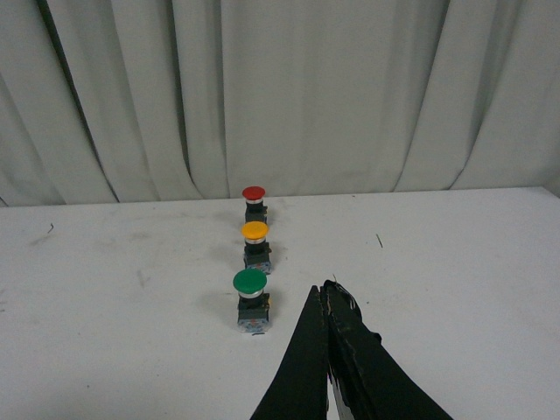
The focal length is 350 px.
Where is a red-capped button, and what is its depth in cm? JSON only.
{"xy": [251, 192], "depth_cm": 57.5}
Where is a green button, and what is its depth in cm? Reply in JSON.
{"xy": [249, 280], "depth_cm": 39.0}
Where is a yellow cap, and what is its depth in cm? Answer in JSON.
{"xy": [254, 231], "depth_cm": 47.3}
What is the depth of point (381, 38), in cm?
52.9
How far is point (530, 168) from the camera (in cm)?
67.9
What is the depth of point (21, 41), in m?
0.509
